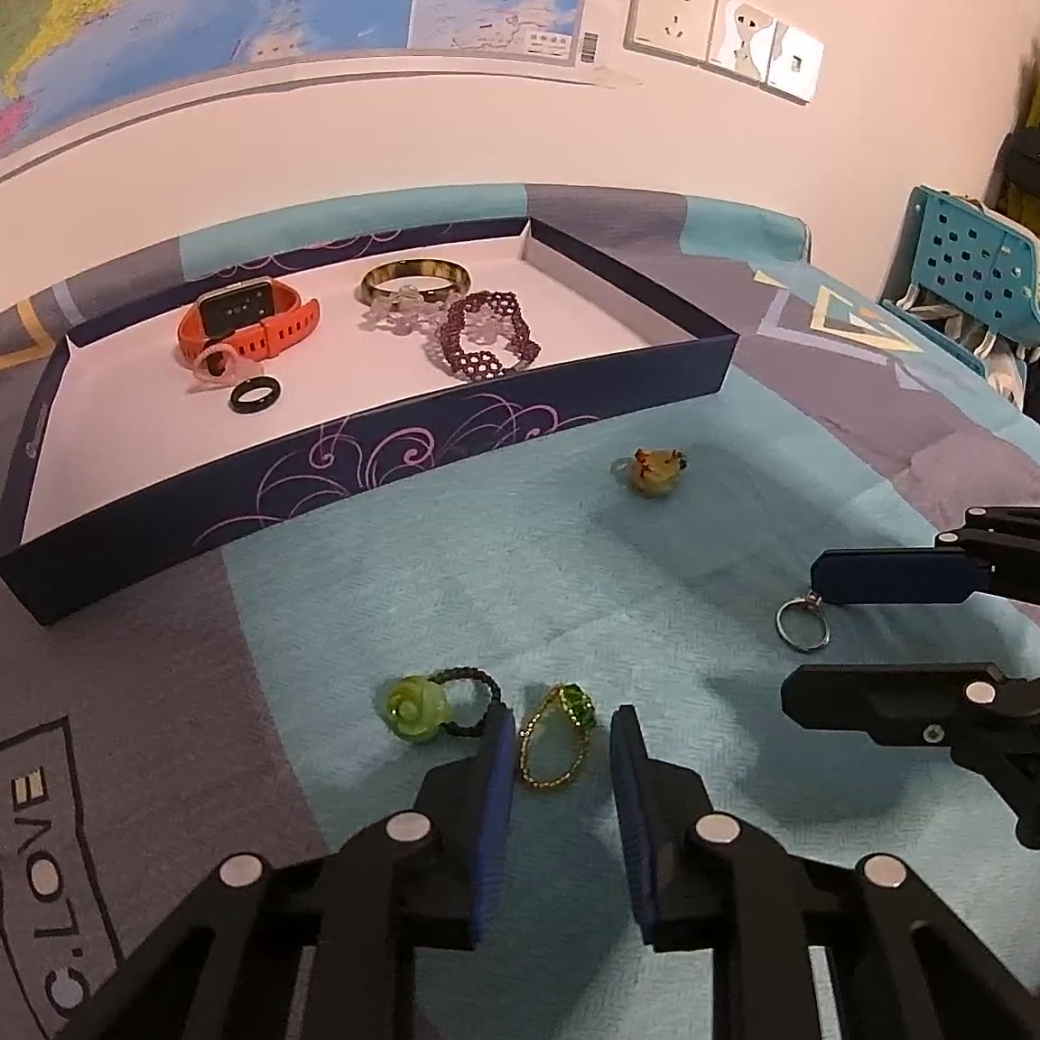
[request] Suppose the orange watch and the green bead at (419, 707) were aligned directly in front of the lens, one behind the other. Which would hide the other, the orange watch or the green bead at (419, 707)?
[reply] the green bead
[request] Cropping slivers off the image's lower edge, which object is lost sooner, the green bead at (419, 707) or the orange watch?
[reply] the green bead
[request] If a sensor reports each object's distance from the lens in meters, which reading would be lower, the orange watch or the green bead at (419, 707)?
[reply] the green bead
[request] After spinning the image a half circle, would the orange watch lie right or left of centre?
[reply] right
